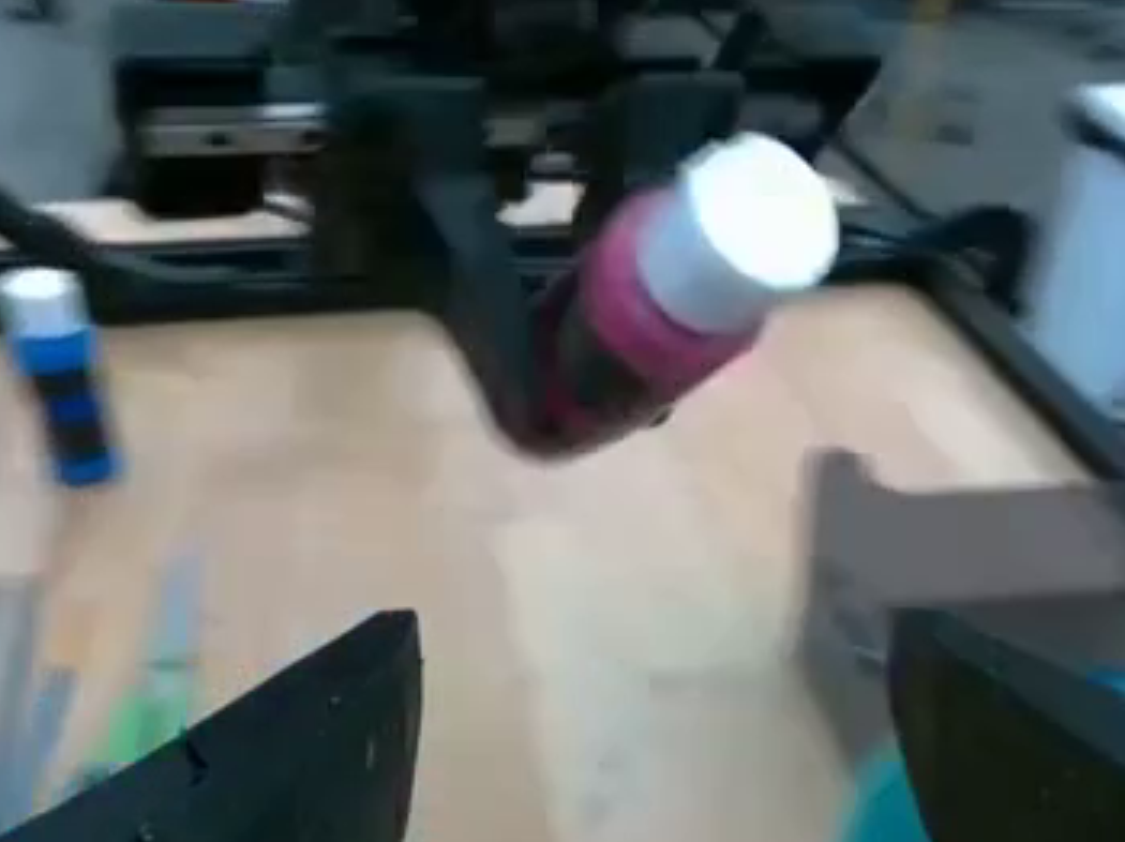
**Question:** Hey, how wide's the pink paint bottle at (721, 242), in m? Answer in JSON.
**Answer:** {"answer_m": 0.031}

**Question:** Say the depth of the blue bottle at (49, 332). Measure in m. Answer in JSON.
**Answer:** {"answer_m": 0.443}

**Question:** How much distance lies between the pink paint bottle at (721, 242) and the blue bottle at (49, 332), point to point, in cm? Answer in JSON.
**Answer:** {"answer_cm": 37.5}

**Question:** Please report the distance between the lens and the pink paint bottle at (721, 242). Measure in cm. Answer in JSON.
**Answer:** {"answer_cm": 15.7}

